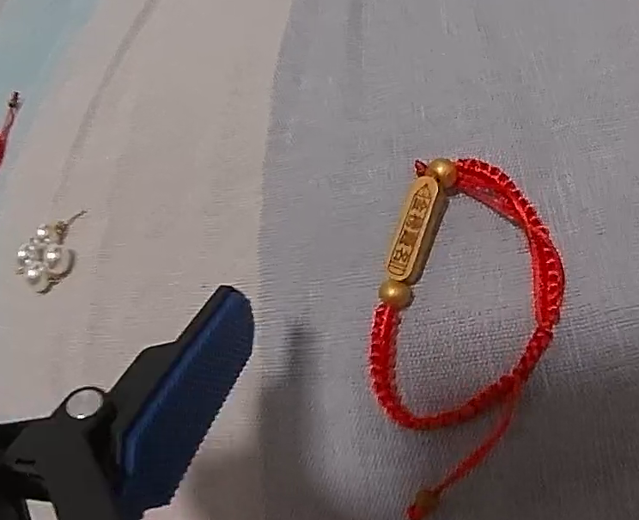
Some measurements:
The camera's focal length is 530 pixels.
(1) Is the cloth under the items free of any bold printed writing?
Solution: Yes, it is
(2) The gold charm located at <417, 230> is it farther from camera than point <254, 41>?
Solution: No
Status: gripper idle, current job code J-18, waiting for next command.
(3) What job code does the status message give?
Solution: The job code is J-18.
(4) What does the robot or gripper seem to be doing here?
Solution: Picking up jewellery
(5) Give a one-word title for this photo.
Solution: Trinkets
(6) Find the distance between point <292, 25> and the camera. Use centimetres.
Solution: 20.0 centimetres or so.
